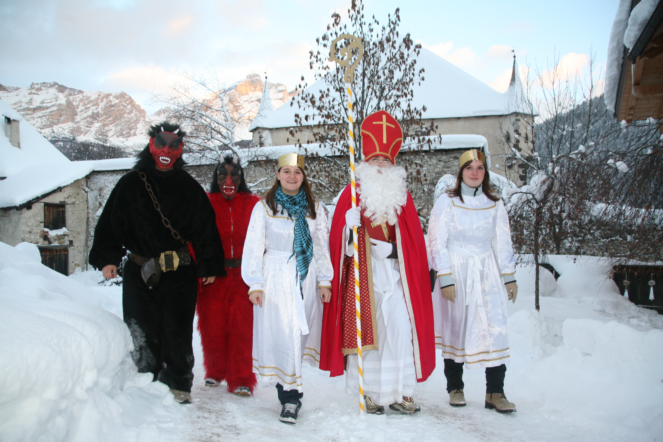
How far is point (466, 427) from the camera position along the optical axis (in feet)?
9.77

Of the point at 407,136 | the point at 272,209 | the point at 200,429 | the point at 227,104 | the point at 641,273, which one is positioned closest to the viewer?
the point at 200,429

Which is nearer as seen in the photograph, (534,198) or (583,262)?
(534,198)

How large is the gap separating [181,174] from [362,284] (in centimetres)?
180

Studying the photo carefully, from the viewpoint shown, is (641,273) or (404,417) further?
(641,273)

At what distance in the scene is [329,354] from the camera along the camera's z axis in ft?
11.1

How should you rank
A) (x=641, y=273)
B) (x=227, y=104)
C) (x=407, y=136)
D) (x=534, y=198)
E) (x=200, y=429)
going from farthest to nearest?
1. (x=227, y=104)
2. (x=407, y=136)
3. (x=641, y=273)
4. (x=534, y=198)
5. (x=200, y=429)

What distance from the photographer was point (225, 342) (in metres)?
3.84

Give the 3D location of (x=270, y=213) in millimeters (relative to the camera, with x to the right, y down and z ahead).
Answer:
(-504, -64, 3424)

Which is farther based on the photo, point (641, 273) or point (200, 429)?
point (641, 273)

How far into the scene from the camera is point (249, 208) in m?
4.11

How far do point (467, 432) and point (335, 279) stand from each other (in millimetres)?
1459

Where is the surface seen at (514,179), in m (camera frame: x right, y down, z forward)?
(8.44, -1.92, 19.09)

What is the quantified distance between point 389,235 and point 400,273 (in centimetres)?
33

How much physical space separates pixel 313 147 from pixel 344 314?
9.06 meters

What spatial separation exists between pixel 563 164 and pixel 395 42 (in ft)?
13.8

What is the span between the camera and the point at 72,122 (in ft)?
137

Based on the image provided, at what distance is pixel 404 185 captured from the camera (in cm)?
351

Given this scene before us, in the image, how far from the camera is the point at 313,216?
11.6 ft

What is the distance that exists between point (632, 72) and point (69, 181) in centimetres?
1836

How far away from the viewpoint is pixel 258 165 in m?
13.8

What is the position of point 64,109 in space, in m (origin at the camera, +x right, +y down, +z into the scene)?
(-25.87, -10.78, 40.00)

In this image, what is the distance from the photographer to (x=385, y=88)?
898 centimetres
